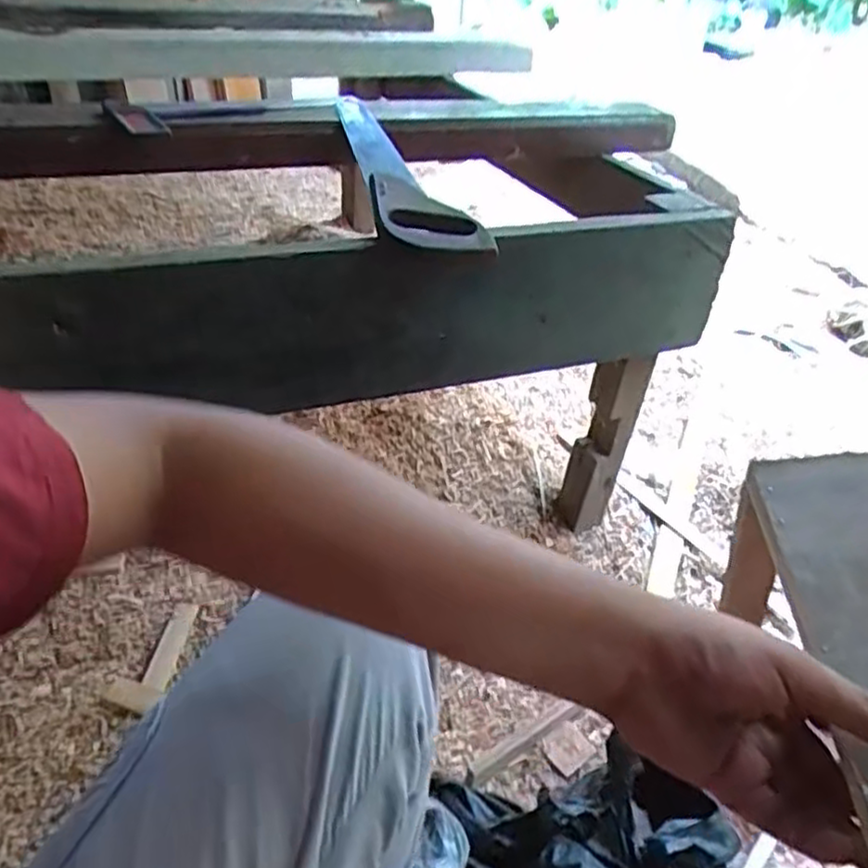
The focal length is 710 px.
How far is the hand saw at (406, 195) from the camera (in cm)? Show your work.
Endpoints: (341, 96), (497, 254)
Real size ≈ 24.7 cm
Size in the image = sqrt((497 - 341)^2 + (254 - 96)^2) = 222 px
Distance from the camera = focal length * real size / size in the image = 710 * 24.7 / 222 = 79.0 cm
